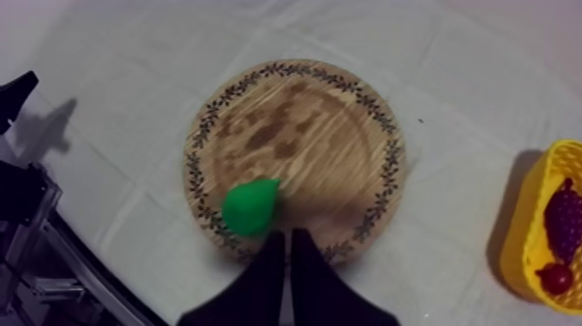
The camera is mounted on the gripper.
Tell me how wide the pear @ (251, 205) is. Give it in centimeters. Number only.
6
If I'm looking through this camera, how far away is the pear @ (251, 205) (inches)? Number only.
15
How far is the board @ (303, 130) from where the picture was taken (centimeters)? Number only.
46
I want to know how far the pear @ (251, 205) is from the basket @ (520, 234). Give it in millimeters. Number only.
330
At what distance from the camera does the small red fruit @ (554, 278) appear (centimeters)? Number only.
36
